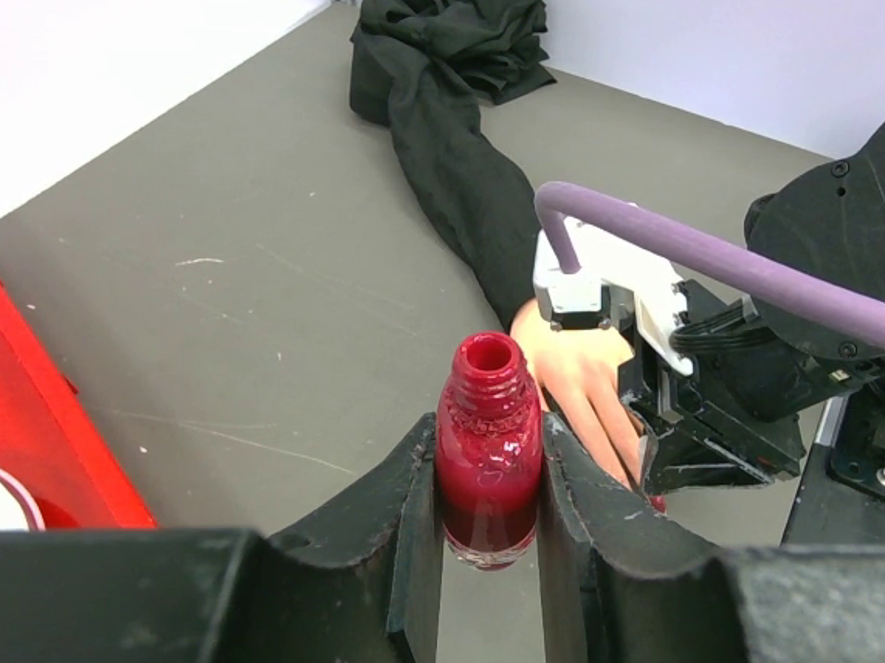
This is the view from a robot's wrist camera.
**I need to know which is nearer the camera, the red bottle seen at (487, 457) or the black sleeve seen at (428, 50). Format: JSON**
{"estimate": "red bottle"}

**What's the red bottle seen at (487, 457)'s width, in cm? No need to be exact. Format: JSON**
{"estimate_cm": 2}

